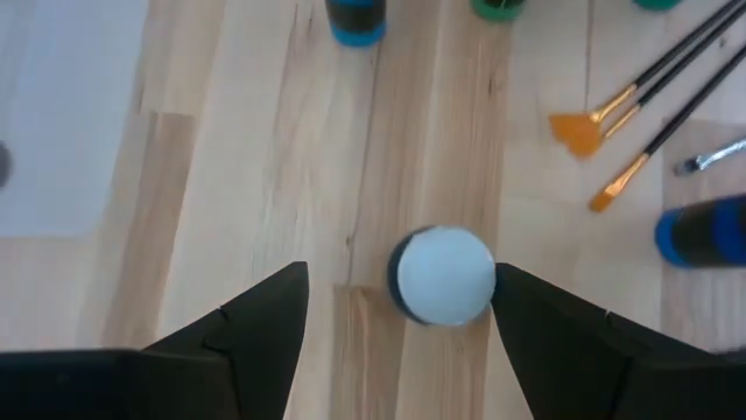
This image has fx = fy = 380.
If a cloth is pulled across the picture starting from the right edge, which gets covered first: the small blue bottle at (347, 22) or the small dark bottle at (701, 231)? the small dark bottle
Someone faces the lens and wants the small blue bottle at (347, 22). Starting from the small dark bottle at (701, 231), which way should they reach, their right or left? right
